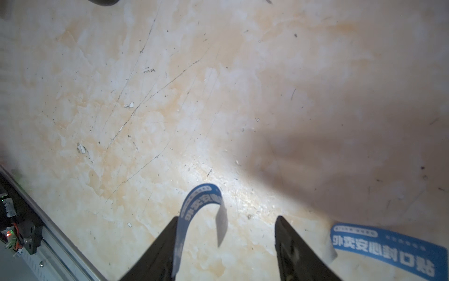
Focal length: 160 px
Query: Quick sanity check: is the blue label at x=348, y=233 closer than 4.3cm to the end effector tips? (yes/no)
Result: no
